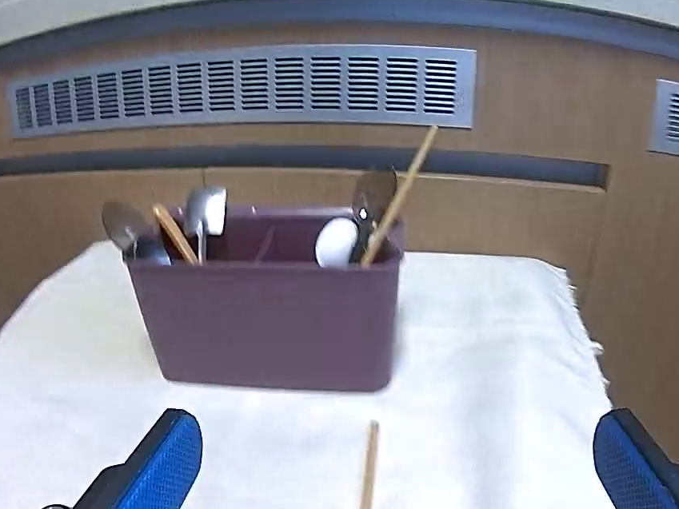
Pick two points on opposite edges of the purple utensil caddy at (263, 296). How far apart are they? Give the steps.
Physical size ≈ 13.0 cm
Opposite edges: (260, 387), (266, 210)
Size in pixels = √((266 − 260)² + (387 − 210)²) = 177 px
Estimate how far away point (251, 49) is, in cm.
44.7
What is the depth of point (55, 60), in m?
0.450
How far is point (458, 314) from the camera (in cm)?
42.8
